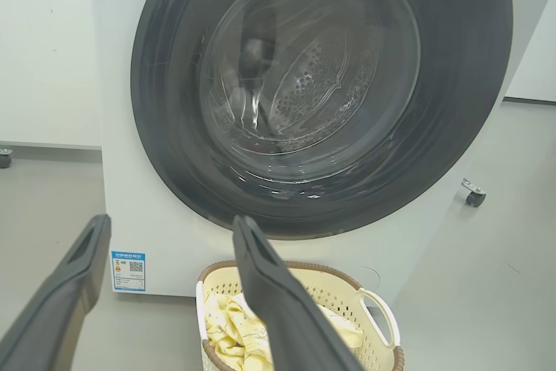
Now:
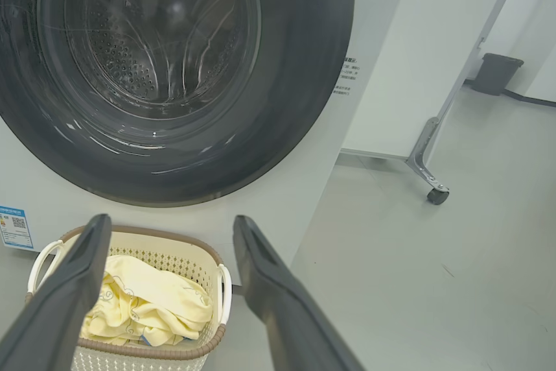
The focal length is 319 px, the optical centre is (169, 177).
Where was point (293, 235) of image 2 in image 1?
[415, 252]
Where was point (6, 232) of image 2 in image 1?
[119, 277]
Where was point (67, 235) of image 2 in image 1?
[203, 275]
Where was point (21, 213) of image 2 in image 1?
[141, 256]
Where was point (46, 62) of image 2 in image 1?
[199, 111]
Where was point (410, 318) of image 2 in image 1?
[503, 317]
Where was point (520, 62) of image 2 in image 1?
hidden
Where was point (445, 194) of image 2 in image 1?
[483, 197]
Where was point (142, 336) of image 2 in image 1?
hidden
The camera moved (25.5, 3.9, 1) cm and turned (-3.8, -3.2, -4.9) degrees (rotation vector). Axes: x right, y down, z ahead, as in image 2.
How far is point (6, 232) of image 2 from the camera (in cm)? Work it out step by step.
Same point in image 1: (119, 277)
Lens distortion: small
Without the rotation = (119, 277) rotated by (3.8, 3.2, 4.9) degrees = (131, 250)
Parallax in x = 131 − 6 = 125 px
Pixels from centre = 131 − 169 = -38 px
Depth = (focal length × move right − pixels from centre × move ahead) ÷ parallax = (319 × 25.5 − (-38) × 1) ÷ 125 = (8134.5 − (-38)) ÷ 125 = 8172.5 ÷ 125 = 65.4 cm
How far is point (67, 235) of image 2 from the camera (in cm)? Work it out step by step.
Same point in image 1: (203, 275)
Lens distortion: small
Without the rotation = (203, 275) rotated by (3.8, 3.2, 4.9) degrees = (213, 256)
Parallax in x = 213 − 67 = 146 px
Pixels from centre = 213 − 169 = 44 px
Depth = (focal length × move right − pixels from centre × move ahead) ÷ parallax = (319 × 25.5 − 44 × 1) ÷ 146 = (8134.5 − 44) ÷ 146 = 8090.5 ÷ 146 = 55.4 cm
